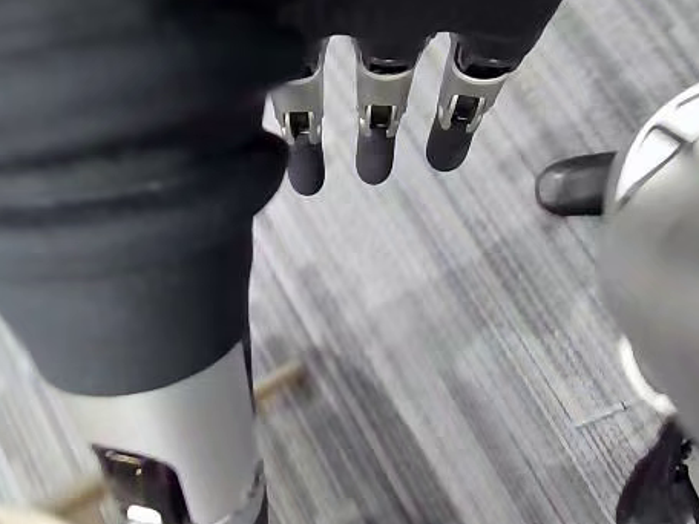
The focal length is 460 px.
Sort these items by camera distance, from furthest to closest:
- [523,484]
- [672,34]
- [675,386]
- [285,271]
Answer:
[285,271], [523,484], [672,34], [675,386]

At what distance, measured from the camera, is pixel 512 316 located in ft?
1.89

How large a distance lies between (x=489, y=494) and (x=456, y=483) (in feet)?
0.14

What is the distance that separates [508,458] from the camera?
0.59 m

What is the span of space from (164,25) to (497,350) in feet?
1.95

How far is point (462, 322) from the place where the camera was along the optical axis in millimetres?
597

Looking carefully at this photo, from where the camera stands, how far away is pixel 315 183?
172 millimetres

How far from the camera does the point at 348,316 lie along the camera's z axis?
2.142 ft

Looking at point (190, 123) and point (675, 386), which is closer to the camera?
point (190, 123)

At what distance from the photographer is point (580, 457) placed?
557mm

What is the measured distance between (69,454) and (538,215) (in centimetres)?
89.4

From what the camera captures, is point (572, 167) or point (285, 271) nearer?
point (572, 167)

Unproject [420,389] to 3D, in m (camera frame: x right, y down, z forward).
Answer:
(0.096, 0.171, 0.621)

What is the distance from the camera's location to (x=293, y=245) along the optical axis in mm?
678

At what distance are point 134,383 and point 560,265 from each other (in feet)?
1.85

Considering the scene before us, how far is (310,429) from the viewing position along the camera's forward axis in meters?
0.68

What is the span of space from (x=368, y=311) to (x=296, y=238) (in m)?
0.15

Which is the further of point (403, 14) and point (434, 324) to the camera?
point (434, 324)

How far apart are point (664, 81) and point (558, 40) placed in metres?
0.12

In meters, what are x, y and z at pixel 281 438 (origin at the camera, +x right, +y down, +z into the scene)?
(-0.101, 0.264, 0.703)

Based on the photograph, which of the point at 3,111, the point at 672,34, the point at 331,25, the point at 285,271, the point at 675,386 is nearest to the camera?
the point at 3,111

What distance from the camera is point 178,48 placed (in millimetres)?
44

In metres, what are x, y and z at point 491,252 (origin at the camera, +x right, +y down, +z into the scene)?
(0.179, -0.013, 0.578)
